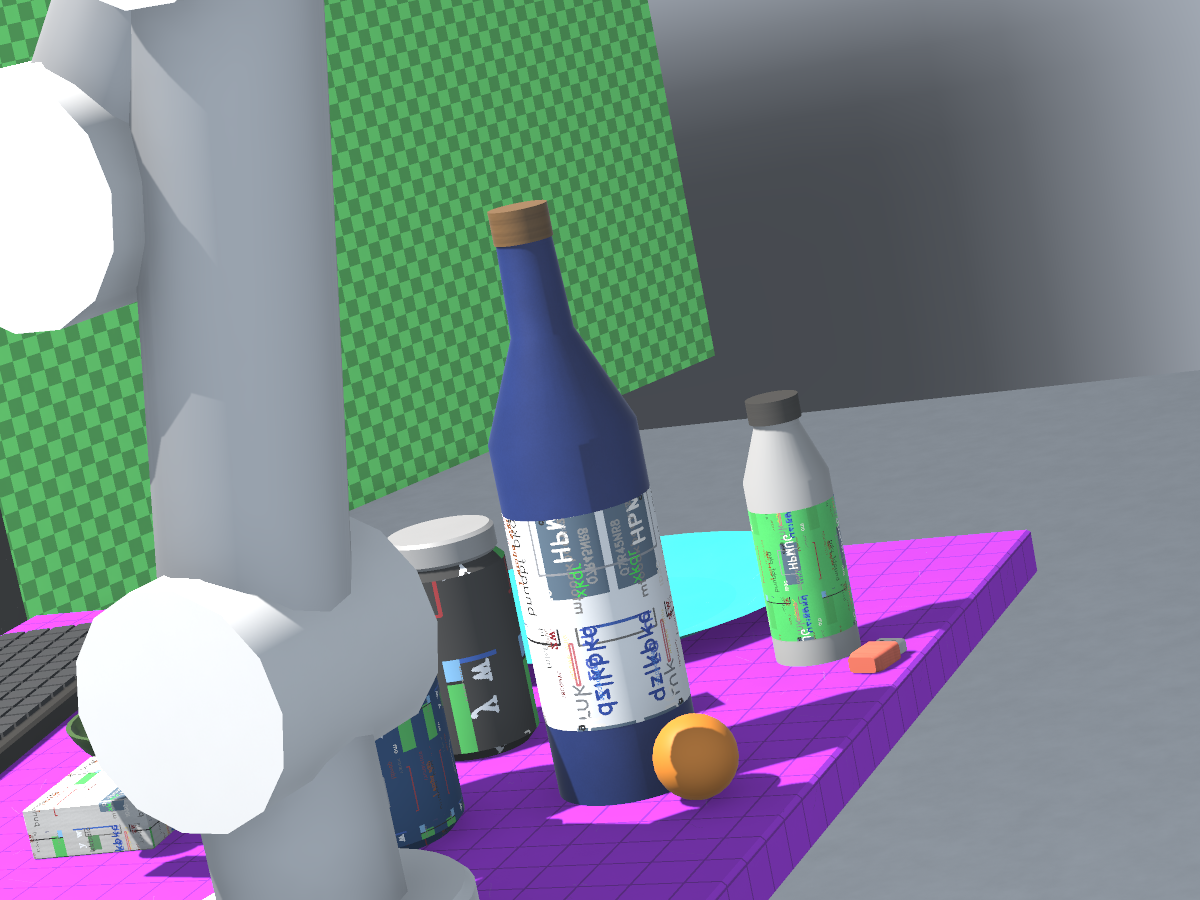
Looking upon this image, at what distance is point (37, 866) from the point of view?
155.6 centimetres

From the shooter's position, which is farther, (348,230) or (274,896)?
(348,230)

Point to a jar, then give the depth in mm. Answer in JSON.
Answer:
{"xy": [473, 634], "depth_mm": 1572}

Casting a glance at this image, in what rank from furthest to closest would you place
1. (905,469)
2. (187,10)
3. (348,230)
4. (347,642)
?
(348,230) → (905,469) → (347,642) → (187,10)

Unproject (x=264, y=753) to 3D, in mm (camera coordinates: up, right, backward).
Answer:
(-126, -139, -1213)

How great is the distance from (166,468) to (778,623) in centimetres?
51.4

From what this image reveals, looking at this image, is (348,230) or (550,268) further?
(348,230)

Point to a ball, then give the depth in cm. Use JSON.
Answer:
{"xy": [695, 756], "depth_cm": 143.0}

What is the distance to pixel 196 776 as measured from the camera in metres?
1.236

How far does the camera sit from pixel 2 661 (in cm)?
195.5

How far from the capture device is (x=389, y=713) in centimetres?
128.5

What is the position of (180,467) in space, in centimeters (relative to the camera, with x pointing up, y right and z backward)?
(-0.7, -17.5, -121.8)

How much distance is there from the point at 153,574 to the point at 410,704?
478.0cm

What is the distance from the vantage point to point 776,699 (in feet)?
5.220

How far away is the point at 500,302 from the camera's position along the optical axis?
22.387 ft

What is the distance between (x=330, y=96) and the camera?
641.5cm

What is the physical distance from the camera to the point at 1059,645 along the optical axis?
14.613 ft

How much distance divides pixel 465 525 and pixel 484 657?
7.3 centimetres

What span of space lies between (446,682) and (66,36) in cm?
50.5
